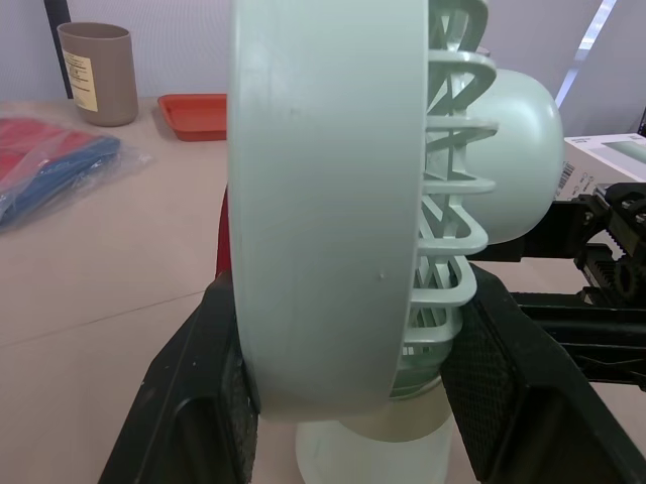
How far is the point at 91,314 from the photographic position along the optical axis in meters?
0.263

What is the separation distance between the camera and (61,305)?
0.265 m

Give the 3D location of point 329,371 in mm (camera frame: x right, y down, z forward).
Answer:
(1, 21, 64)

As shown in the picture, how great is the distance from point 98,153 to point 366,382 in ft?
1.282

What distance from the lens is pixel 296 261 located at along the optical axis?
57mm

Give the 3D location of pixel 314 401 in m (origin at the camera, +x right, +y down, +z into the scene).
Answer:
(-0.002, 0.028, 0.070)

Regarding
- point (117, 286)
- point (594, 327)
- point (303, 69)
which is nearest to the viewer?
point (303, 69)

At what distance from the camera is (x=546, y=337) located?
0.206 ft

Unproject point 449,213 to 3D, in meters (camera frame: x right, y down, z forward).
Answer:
(0.023, -0.005, 0.072)

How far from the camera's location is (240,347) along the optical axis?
0.211 ft

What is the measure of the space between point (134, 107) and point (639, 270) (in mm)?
510

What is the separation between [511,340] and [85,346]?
258 mm

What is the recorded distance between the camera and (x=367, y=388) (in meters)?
0.067

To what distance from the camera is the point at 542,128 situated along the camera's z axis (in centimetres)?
10.5

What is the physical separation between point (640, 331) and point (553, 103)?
2.50 inches

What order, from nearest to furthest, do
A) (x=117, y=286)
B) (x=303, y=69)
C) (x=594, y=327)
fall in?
(x=303, y=69)
(x=594, y=327)
(x=117, y=286)

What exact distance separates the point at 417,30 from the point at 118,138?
46.4cm

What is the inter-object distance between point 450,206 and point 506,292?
1.9 cm

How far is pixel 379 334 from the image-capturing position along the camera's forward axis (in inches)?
2.41

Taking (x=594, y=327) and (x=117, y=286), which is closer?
(x=594, y=327)

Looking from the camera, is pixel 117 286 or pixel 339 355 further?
pixel 117 286

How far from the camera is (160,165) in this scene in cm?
43.0

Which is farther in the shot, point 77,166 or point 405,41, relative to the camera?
point 77,166
